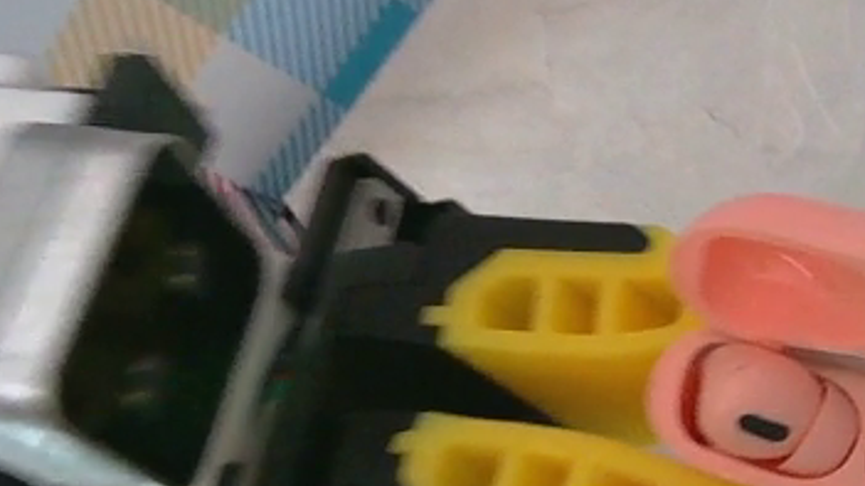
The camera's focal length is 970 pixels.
Can I get the width of the salmon-pink earbud at x=762, y=410?
Answer:
Width-wise, the salmon-pink earbud at x=762, y=410 comes in at 0.6 in.
Can u tell how long the salmon-pink earbud at x=762, y=410 is
Answer:
The longest visible dimension of the salmon-pink earbud at x=762, y=410 is 0.9 in.
How far is the salmon-pink earbud at x=762, y=410 from me, looking through this camera?
Answer:
In this image, the depth of the salmon-pink earbud at x=762, y=410 is roughly 5.0 in.
